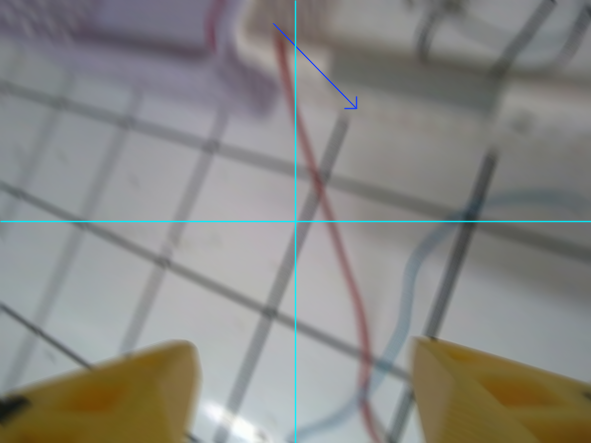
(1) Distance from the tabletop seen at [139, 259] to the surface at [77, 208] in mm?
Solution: That's roughly 93 millimeters.
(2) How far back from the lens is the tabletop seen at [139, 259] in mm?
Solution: It's about 295 millimeters away.
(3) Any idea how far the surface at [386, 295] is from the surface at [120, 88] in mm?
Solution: approx 307 millimeters
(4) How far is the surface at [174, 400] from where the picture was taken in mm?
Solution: 80 millimeters or so.
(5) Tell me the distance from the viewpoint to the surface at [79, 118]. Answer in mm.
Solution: Close to 356 millimeters.
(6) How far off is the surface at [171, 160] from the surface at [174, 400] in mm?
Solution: Around 257 millimeters, point to point.
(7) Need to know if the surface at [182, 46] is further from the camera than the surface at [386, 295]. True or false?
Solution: true
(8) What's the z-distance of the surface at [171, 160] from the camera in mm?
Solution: Depth: 306 millimeters.
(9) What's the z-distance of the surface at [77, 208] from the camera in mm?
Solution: The surface at [77, 208] sits about 331 millimeters away.
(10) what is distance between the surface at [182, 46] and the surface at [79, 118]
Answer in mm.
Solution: Roughly 127 millimeters in a straight line.
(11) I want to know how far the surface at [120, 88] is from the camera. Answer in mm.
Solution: Maybe 345 millimeters.
